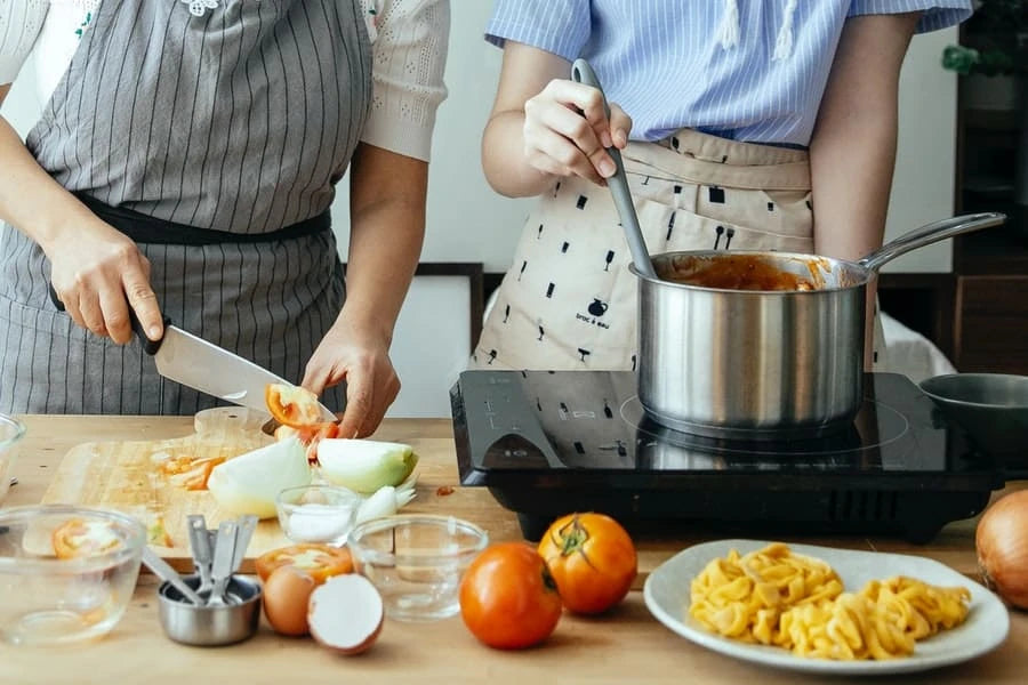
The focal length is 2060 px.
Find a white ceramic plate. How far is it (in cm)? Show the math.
Pixel: (852, 578)
Edges: (643, 591), (1006, 622)
Size in pixels = sqrt((1006 - 643)**2 + (622 - 591)**2) = 364 px
Physical size ~ 25.6 cm
Depth = focal length * physical size / size in pixels = 2060 * 25.6 / 364 = 144.9 cm
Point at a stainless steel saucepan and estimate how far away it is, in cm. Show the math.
Pixel: (762, 336)
Edges: (639, 380), (1002, 219)
Size in pixels = sqrt((1002 - 639)**2 + (380 - 219)**2) = 397 px
Physical size ~ 31.0 cm
Depth = focal length * physical size / size in pixels = 2060 * 31.0 / 397 = 160.9 cm
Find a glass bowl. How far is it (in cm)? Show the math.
Pixel: (416, 562)
Edges: (351, 553), (467, 565)
Size in pixels = sqrt((467 - 351)**2 + (565 - 553)**2) = 117 px
Physical size ~ 8.5 cm
Depth = focal length * physical size / size in pixels = 2060 * 8.5 / 117 = 149.7 cm
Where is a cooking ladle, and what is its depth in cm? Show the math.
Pixel: (619, 183)
Edges: (580, 59), (649, 276)
Size in pixels = sqrt((649 - 580)**2 + (276 - 59)**2) = 228 px
Physical size ~ 19.2 cm
Depth = focal length * physical size / size in pixels = 2060 * 19.2 / 228 = 173.5 cm
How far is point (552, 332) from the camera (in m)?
2.16
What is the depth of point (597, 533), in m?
1.48
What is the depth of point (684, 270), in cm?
176.5
